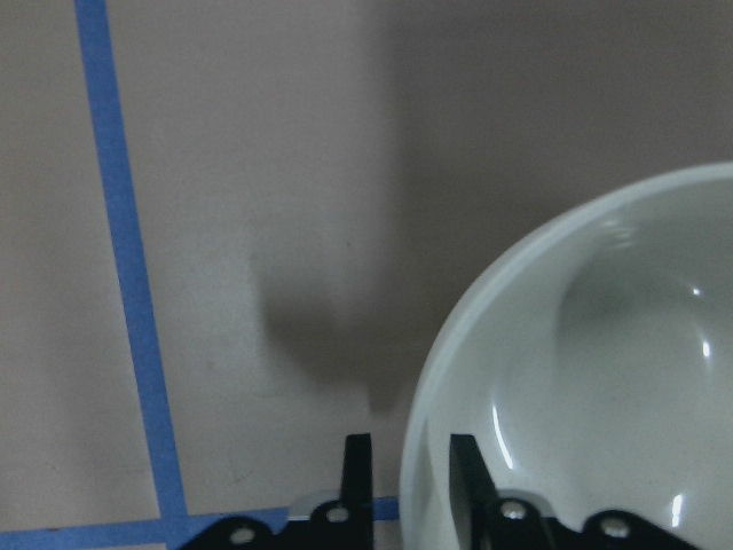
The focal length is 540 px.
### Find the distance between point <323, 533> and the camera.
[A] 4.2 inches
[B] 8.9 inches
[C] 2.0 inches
[A]

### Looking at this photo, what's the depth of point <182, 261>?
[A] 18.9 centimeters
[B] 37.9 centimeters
[A]

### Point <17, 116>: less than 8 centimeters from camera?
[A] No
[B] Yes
[A]

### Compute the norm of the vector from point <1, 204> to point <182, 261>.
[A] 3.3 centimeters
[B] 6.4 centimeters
[B]

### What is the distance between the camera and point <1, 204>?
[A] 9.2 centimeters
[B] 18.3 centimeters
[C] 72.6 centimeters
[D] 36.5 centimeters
[B]

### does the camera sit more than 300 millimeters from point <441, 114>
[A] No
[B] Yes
[A]

